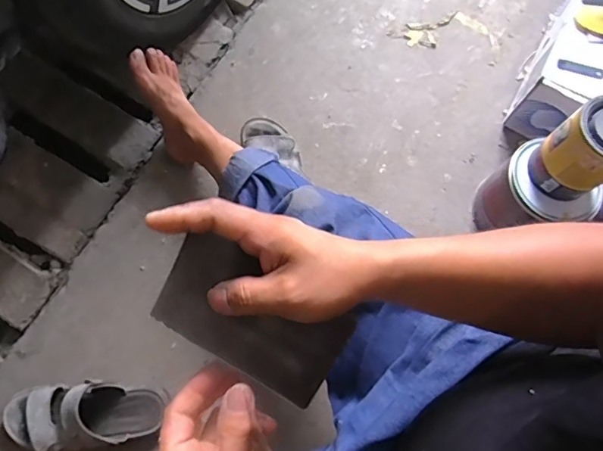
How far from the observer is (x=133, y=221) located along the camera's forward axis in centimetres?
90.4

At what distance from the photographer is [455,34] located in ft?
3.52

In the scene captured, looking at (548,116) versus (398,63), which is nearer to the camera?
(548,116)

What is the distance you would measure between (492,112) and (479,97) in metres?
0.04

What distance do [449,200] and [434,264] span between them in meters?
0.66

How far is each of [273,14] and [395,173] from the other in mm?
470

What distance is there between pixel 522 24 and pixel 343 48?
437 millimetres

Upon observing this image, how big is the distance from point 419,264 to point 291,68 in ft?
2.62

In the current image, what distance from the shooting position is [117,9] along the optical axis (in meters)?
0.77

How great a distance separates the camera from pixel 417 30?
1062 millimetres

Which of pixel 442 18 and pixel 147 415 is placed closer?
pixel 147 415

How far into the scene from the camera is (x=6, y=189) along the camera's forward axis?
940 mm

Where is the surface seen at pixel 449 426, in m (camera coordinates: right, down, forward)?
(0.106, 0.144, 0.333)

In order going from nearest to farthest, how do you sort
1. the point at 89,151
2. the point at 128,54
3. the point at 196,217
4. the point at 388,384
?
1. the point at 196,217
2. the point at 388,384
3. the point at 128,54
4. the point at 89,151

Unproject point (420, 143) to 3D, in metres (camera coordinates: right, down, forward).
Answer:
(0.250, -0.173, 0.984)

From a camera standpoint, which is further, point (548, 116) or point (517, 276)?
point (548, 116)

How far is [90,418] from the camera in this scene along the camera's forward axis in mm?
759

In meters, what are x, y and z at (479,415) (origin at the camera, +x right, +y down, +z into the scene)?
(0.122, 0.131, 0.322)

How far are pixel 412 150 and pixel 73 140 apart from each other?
71.8 centimetres

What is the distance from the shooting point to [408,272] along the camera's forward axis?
310 millimetres

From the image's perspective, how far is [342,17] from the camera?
41.27 inches

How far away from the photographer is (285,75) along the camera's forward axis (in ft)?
3.30

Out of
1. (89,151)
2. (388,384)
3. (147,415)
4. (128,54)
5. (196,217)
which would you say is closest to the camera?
(196,217)
